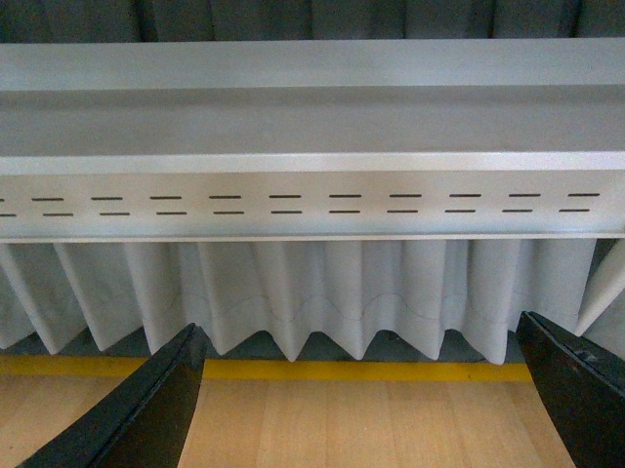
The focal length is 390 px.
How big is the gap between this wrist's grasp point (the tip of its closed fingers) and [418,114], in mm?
427

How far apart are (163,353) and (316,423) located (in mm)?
695

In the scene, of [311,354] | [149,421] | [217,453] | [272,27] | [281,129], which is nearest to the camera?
[149,421]

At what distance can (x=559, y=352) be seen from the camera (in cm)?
8.3

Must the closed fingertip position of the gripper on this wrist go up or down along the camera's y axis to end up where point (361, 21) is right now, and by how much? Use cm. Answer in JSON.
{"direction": "up", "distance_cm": 32.4}

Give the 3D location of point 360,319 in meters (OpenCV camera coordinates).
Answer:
(0.090, 0.152, 0.732)

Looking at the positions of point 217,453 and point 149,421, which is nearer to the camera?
point 149,421

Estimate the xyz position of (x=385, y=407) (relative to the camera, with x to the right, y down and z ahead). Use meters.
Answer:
(0.135, 0.316, 0.724)

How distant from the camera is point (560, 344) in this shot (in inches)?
3.26

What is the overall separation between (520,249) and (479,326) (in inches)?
6.50

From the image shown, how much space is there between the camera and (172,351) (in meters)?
0.09

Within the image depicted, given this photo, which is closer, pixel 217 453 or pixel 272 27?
pixel 272 27

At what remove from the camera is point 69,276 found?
0.77 meters

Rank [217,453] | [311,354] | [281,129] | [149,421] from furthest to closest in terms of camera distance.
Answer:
[311,354] → [217,453] → [281,129] → [149,421]

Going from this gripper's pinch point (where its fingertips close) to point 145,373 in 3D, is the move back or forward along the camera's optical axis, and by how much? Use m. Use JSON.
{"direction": "back", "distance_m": 0.022}

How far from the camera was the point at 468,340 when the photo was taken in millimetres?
742

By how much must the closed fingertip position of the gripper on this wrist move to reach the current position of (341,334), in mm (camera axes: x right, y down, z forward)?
(45, 158, 627)

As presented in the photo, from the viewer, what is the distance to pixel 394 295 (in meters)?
0.77

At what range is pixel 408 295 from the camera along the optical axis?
29.93 inches

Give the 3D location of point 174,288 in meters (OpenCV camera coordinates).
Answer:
(-0.269, 0.096, 0.755)

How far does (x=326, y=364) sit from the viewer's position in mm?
767

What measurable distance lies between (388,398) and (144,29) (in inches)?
29.29

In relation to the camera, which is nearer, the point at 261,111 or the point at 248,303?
the point at 261,111

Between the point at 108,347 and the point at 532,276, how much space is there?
0.82 meters

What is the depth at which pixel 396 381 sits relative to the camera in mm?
750

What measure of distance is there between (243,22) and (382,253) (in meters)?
0.47
